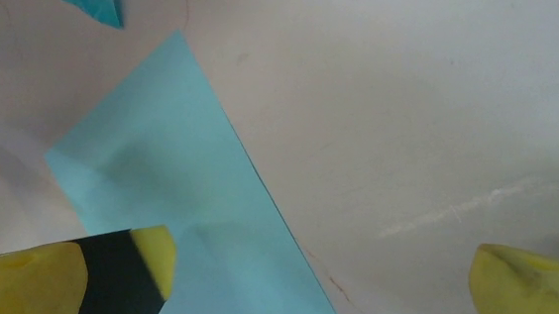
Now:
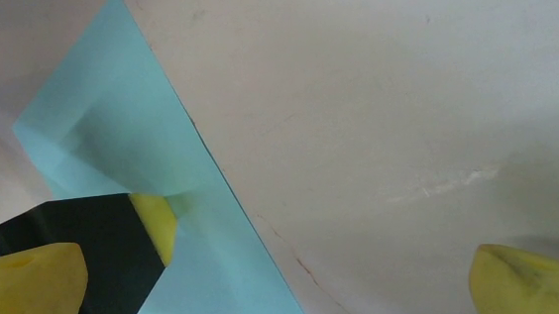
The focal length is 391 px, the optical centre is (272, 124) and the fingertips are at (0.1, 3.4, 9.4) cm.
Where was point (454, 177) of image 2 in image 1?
[477, 195]
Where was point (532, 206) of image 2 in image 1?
[549, 218]
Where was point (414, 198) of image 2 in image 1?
[442, 215]
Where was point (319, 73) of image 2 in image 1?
[355, 107]
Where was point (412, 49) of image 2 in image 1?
[437, 86]
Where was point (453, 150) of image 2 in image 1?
[476, 171]
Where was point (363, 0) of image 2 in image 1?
[394, 47]
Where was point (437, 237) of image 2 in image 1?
[464, 249]
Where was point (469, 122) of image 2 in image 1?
[489, 147]
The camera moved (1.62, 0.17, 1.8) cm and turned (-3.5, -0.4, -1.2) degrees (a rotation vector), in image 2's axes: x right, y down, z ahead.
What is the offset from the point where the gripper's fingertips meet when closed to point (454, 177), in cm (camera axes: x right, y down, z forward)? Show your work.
Match in image 1: (477, 195)
Lens distortion: small
With the camera's turn undone = (477, 195) rotated by (3.5, 0.4, 1.2) degrees = (477, 175)
Parallax in x = 477 - 454 = 23 px
Pixels from centre = 477 - 272 = 205 px
Depth = (focal length * move right - pixels from centre * move ahead) / parallax = (391 * 1.62 - 205 * 1.8) / 23 = (633.42 - 369) / 23 = 264.42 / 23 = 11.5 cm
Right of the camera = (x - centre x) * depth / focal length = (454 - 272) * 11.5 / 391 = 5.4 cm
Down from the camera = (y - centre y) * depth / focal length = (177 - 124) * 11.5 / 391 = 1.6 cm
From the fingertips = (right, down, depth) - fingertips = (5.4, 1.6, 11.5) - (0.1, 3.4, 9.4) = (5.3, -1.8, 2.1) cm
If I closed now, would that point be between the fingertips? no
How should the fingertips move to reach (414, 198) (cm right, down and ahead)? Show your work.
Match in image 1: (442, 215)
Lens distortion: small
With the camera's turn undone = (442, 215) rotated by (3.5, 0.4, 1.2) degrees = (441, 194)
Parallax in x = 441 - 414 = 27 px
Pixels from centre = 441 - 272 = 169 px
Depth = (focal length * move right - pixels from centre * move ahead) / parallax = (391 * 1.62 - 169 * 1.8) / 27 = (633.42 - 304.2) / 27 = 329.22 / 27 = 12.2 cm
Right of the camera = (x - centre x) * depth / focal length = (414 - 272) * 12.2 / 391 = 4.4 cm
Down from the camera = (y - centre y) * depth / focal length = (198 - 124) * 12.2 / 391 = 2.3 cm
From the fingertips = (right, down, depth) - fingertips = (4.4, 2.3, 12.2) - (0.1, 3.4, 9.4) = (4.3, -1.1, 2.8) cm
If I closed now, would that point be between the fingertips? no
